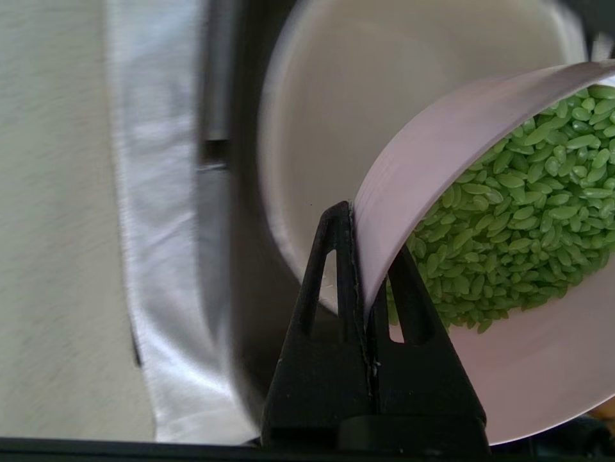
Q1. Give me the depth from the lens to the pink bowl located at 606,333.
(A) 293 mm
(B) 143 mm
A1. (B)

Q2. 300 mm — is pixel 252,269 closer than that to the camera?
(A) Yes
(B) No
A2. (A)

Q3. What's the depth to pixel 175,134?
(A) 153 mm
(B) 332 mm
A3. (B)

